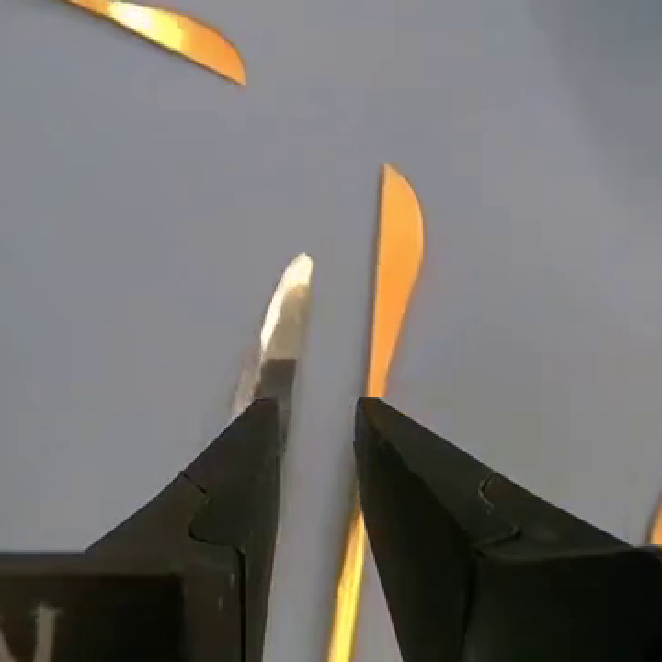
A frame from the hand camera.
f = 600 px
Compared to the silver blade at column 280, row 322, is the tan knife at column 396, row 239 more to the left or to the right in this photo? Right.
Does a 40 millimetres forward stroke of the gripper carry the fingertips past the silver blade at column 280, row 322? No.
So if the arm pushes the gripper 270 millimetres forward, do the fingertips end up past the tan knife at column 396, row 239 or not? Yes.
